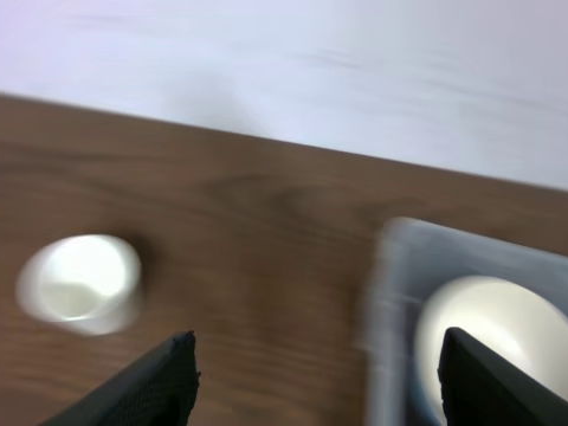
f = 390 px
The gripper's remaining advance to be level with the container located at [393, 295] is 18 cm.
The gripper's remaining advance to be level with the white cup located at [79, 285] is 21 cm.
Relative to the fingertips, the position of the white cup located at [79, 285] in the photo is higher.
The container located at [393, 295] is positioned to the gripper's right.
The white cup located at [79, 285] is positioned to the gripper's left.
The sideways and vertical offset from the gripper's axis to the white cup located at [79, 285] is 21 cm left and 14 cm down.
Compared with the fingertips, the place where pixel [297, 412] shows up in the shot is lower.
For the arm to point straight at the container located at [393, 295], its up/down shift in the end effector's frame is 13 cm down.
